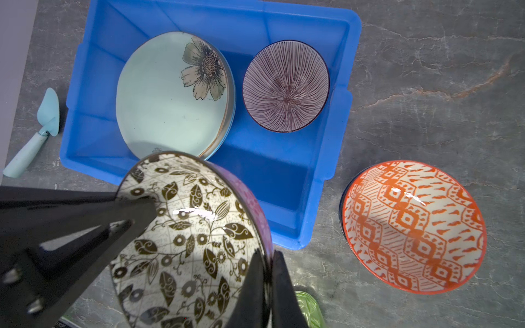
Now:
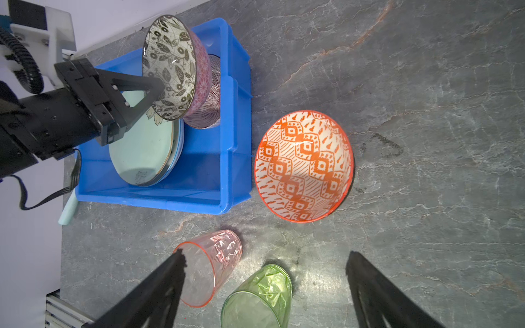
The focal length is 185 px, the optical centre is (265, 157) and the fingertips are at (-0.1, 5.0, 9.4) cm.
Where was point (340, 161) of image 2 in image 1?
[439, 226]
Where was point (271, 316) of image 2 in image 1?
out of view
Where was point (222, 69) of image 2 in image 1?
[342, 77]
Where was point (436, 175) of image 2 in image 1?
[495, 251]
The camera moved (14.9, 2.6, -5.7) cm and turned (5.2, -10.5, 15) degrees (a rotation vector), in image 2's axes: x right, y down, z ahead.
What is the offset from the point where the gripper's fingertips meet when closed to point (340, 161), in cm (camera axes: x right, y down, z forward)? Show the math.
In image 1: (439, 226)
Lens distortion: small
Without the rotation = (439, 226) rotated by (-5.2, 10.5, -15) degrees = (545, 198)
Parallax in x = 545 - 340 = 205 px
Pixels from centre = 545 - 265 = 280 px
Depth = (focal length * move right - pixels from centre * move ahead) / parallax = (185 * 14.9 - 280 * (-5.7)) / 205 = (2756.5 - (-1596)) / 205 = 4352.5 / 205 = 21.2 cm
Right of the camera = (x - centre x) * depth / focal length = (340 - 265) * 21.2 / 185 = 8.6 cm
Down from the camera = (y - centre y) * depth / focal length = (161 - 157) * 21.2 / 185 = 0.5 cm
Offset = (right, down, depth) - fingertips = (8.6, 0.5, 21.2) - (-0.1, 5.0, 9.4) = (8.7, -4.5, 11.8) cm
Between the fingers? no
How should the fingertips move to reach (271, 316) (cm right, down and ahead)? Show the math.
In image 1: out of view, so can't triangulate
Depth by eye ~ 21.1 cm
Right of the camera ~ 0.7 cm
Down from the camera ~ 17.1 cm
Offset = (right, down, depth) - fingertips = (0.7, 17.1, 21.1) - (-0.1, 5.0, 9.4) = (0.8, 12.1, 11.7) cm
Between the fingers? no
